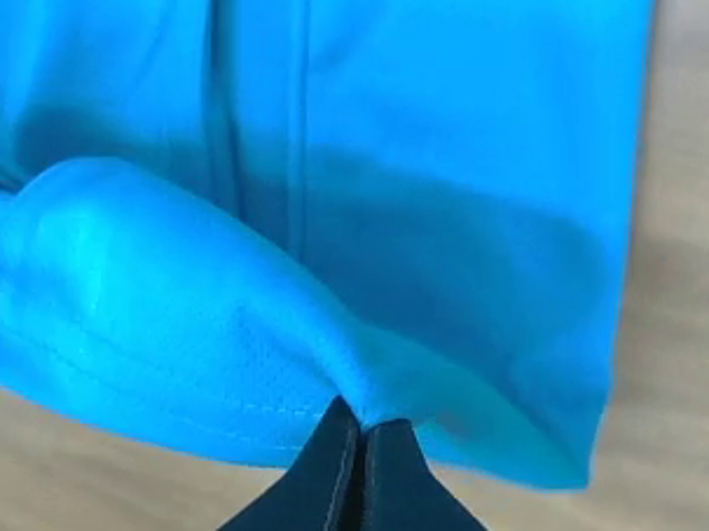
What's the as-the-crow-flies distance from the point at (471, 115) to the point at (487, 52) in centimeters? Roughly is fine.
2 cm
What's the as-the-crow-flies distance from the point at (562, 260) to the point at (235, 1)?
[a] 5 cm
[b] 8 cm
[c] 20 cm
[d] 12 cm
d
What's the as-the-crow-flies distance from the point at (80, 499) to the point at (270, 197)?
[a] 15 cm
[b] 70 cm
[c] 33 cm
a
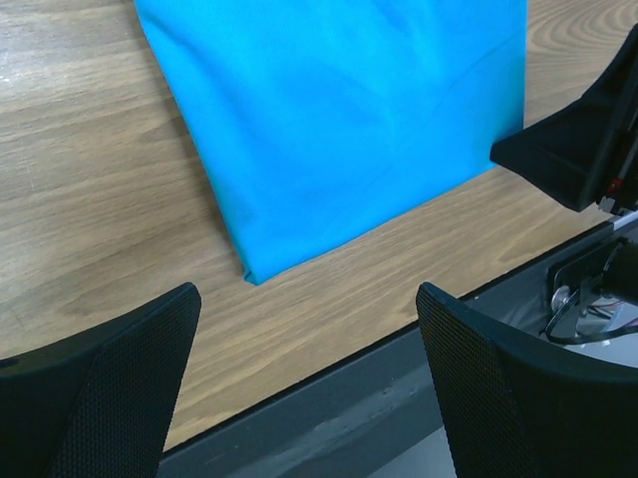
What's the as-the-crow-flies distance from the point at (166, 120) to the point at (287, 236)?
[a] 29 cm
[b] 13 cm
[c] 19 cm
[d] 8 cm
d
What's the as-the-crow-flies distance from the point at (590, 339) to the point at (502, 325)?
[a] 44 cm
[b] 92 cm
a
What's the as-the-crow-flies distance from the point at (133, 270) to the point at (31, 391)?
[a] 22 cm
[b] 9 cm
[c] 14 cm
c
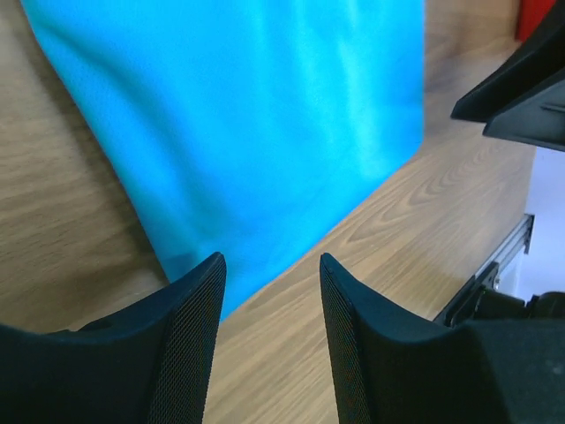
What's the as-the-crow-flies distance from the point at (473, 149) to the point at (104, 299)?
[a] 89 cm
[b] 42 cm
b
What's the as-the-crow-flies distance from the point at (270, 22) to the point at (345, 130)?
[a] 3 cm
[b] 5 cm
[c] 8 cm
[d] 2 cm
c
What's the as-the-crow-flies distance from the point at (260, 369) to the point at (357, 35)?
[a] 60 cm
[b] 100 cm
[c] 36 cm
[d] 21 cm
d
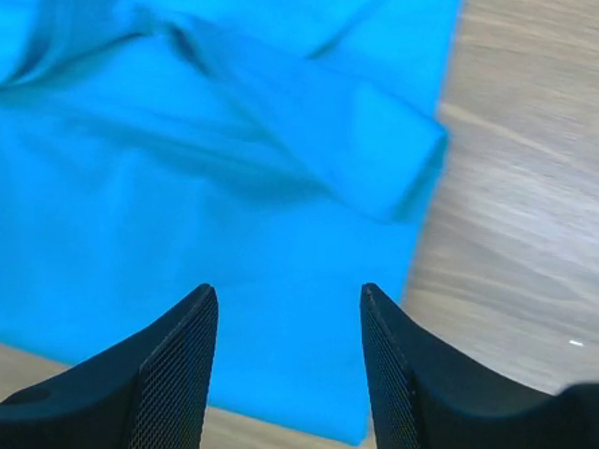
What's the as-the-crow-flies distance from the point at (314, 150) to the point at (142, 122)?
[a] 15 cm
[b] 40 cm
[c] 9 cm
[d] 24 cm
c
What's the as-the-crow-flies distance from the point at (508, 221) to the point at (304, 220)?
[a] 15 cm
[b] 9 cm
b
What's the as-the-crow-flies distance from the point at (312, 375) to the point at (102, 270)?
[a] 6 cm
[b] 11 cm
b
